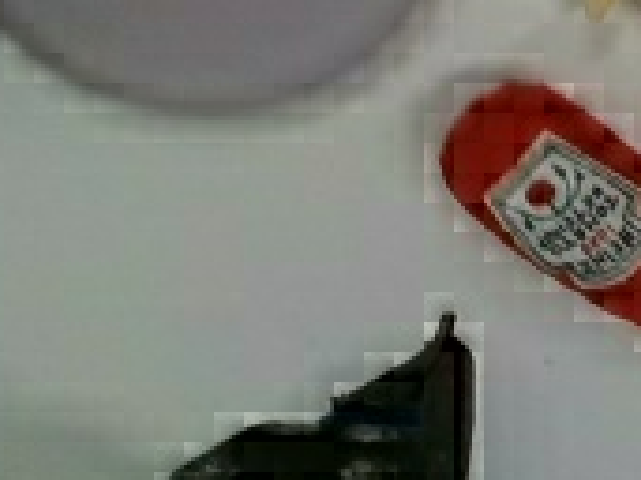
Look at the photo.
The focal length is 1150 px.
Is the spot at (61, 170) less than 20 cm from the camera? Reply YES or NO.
NO
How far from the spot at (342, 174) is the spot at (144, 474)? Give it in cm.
16.4 cm
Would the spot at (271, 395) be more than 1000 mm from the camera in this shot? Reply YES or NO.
NO
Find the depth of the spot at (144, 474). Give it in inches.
22.1 in
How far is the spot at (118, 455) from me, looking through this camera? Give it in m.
0.562 m
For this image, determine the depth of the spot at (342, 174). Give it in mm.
539 mm
